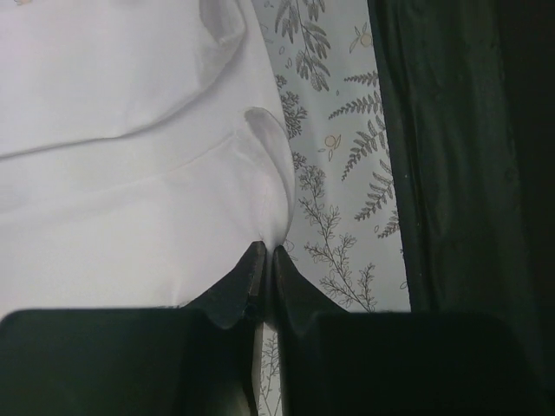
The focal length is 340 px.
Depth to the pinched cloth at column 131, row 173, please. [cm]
Its depth is about 24.4 cm.

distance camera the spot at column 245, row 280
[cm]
About 10.0 cm from the camera.

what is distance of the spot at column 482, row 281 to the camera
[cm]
Roughly 22.8 cm from the viewpoint.

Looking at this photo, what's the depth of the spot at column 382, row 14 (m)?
The depth is 0.230 m.

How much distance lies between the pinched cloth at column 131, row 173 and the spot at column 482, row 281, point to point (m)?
0.256 m

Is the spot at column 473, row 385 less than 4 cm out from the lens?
Yes.

